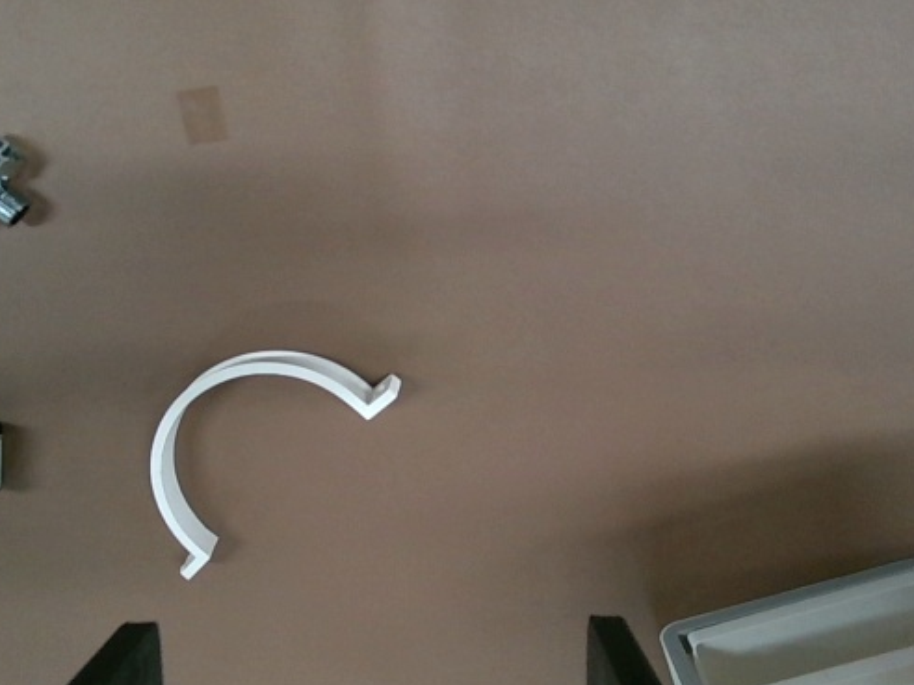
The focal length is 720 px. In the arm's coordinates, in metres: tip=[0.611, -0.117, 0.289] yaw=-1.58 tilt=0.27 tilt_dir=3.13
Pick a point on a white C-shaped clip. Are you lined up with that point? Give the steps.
White C-shaped clip: pixel (168, 461)
Where the gripper would land: (406, 295)
Gap right in the image ≈ -0.158 m
Gap up in the image ≈ -0.105 m
Image right, in the arm's axes = (cos(yaw), sin(yaw)) = (cos(-1.58), sin(-1.58)) = (-0.009, -1.000)
Image up, in the arm's axes = (-sin(yaw), cos(yaw)) = (1.000, -0.009)
Move = gap right · image right + gap up · image up = -0.158 · (-0.009, -1.000) + (-0.105) · (1.000, -0.009) = (-0.104, 0.159) m
Goal = tip + move = (0.611, -0.117) + (-0.104, 0.159) = (0.507, 0.042) m
Distance to move = √((-0.104)² + 0.159²) = 0.190 m
Lined up (within 0.02 m)? 0.190 ≥ 0.02, so no
